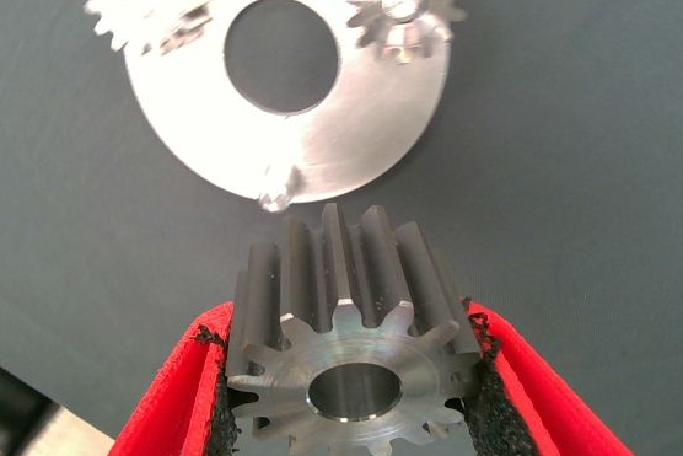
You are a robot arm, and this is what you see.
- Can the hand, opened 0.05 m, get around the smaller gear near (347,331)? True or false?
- True.
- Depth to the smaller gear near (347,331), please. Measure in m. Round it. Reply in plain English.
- 0.07 m or so.
